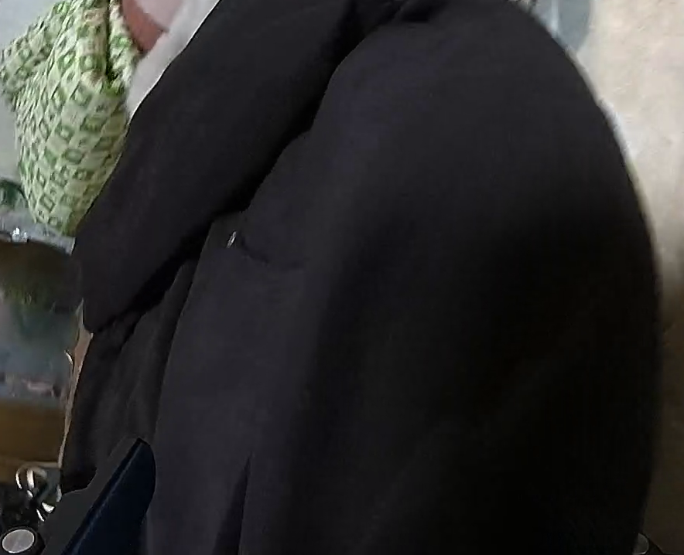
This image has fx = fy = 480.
(1) is the point at (x=385, y=43) further away than 8.8 inches from cam
Solution: No.
(2) is the point at (x=50, y=160) further away than 40 inches from cam
Solution: No.
(3) is the point at (x=528, y=185) further away than 9 inches from cam
Solution: No.
(4) is the point at (x=56, y=111) further away than 40 inches from cam
Solution: No.
(5) is the point at (x=613, y=153) further away than 2 inches from cam
Solution: Yes.
(6) is the point at (x=678, y=443) further away than 1 inch from cam
Solution: Yes.
(7) If I'm looking through this camera, how far away is the point at (x=90, y=140)? Give it in inches.
Solution: 26.8
